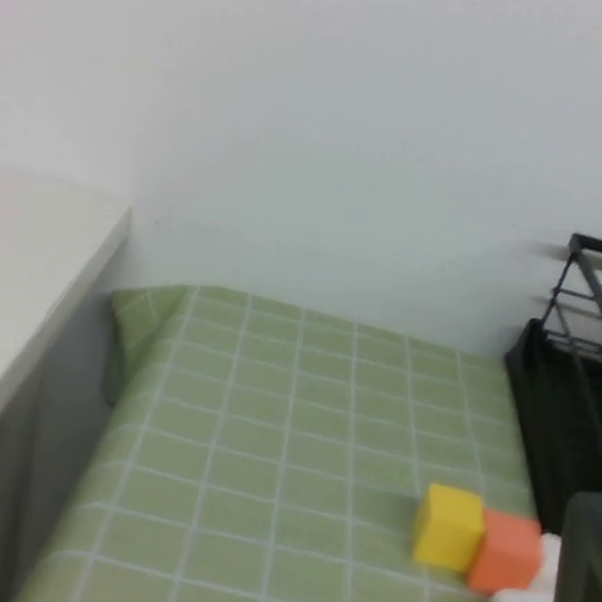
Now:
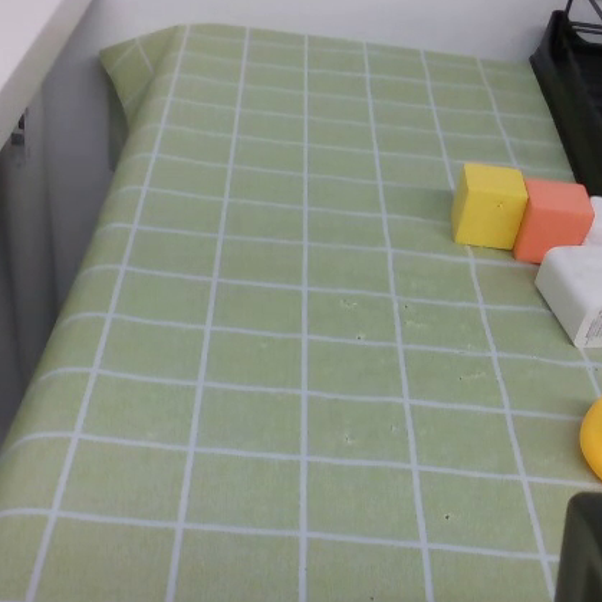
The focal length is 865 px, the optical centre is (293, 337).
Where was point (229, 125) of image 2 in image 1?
[218, 401]
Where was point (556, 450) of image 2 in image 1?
out of view
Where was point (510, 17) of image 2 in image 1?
[490, 320]
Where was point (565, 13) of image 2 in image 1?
[541, 323]
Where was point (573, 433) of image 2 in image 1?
out of view
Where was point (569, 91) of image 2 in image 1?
[536, 405]
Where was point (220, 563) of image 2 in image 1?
out of view
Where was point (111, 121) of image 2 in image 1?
[112, 353]
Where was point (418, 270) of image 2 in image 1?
[374, 589]
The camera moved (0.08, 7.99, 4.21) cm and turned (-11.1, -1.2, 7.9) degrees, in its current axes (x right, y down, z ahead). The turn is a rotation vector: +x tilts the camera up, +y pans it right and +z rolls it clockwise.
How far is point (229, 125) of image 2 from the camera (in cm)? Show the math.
Same point in image 1: (218, 401)
Lens distortion: small
With the camera's turn undone = (218, 401) rotated by (11.1, 1.2, -7.9) degrees = (234, 242)
Shift in y = 242 − 125 = 117 px
Pixels from centre = 242 − 337 = -95 px
Depth = (focal length × move down − pixels from centre × move ahead) ÷ shift = (865 × 7.99 − (-95) × 4.21) ÷ 117 = (6911.35 − (-399.95)) ÷ 117 = 7311.3 ÷ 117 = 62.5 cm
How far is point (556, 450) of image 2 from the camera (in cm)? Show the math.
Same point in image 1: out of view, so can't triangulate
Depth ≈ 40.3 cm
